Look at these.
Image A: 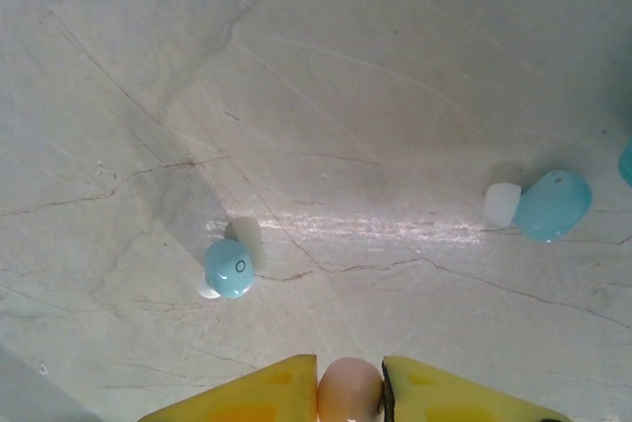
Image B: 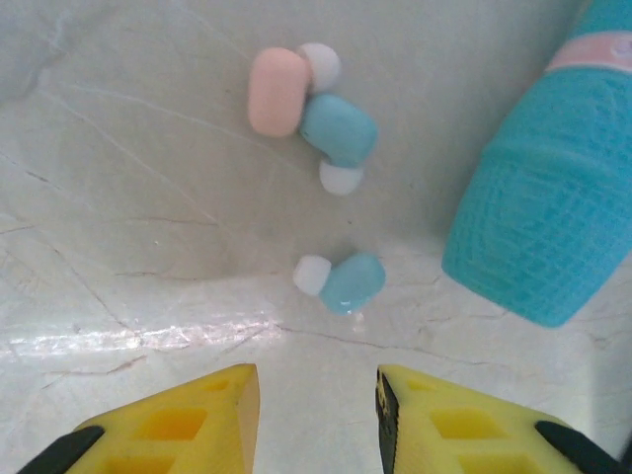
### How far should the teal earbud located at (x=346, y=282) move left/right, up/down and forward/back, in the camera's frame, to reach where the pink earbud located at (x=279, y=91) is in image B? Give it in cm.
Left 1.8 centimeters / up 4.9 centimeters / back 2.2 centimeters.

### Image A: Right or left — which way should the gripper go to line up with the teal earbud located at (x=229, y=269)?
Left.

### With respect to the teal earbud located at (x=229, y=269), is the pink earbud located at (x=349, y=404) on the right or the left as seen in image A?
Right.

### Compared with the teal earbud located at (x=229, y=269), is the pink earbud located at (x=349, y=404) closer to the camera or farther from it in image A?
Closer.

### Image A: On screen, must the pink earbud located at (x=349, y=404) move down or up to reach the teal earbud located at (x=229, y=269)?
Up.

